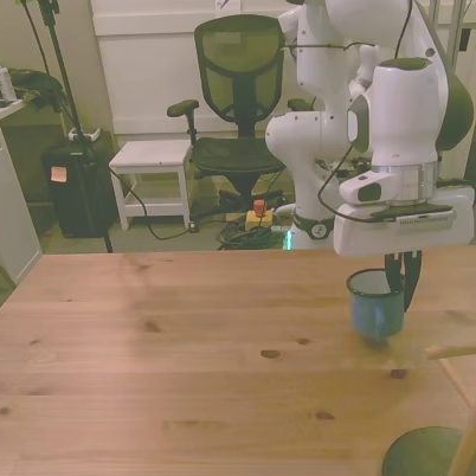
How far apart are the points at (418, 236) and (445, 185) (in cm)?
7.9
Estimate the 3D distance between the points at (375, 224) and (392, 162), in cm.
8.7
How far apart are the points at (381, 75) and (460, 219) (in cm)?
22.6
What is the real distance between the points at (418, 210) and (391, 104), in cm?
14.4
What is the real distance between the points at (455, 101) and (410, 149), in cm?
13.9
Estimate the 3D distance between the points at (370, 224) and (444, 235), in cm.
10.9
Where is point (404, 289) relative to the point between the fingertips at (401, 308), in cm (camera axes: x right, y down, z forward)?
-0.2, -2.9, -1.6
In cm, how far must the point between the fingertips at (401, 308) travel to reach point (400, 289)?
3.8
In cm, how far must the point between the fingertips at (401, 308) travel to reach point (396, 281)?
5.3
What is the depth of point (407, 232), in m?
0.660
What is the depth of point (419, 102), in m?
0.580
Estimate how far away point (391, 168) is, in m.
0.614
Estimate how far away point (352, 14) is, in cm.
73.5
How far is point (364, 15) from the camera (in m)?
0.731
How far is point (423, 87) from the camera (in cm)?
57.6
